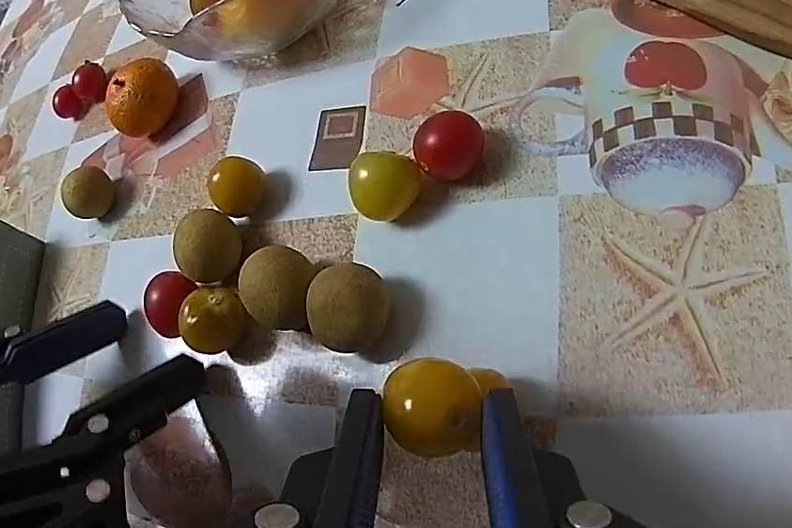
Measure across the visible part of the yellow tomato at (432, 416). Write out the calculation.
Physical size ≈ 2.1 cm
Opposite edges: (432, 358), (432, 458)
Size in pixels = 458 − 358 = 100 px
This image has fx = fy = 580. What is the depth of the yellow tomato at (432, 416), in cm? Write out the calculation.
Depth = focal length × physical size ÷ size in pixels = 580 × 2.1 ÷ 100 = 12.2 cm
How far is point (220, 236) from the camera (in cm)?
18.6
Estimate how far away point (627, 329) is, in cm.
14.6
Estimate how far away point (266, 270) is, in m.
0.17
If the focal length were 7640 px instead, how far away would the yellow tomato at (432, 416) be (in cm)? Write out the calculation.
Depth = focal length × physical size ÷ size in pixels = 7640 × 2.1 ÷ 100 = 160.4 cm
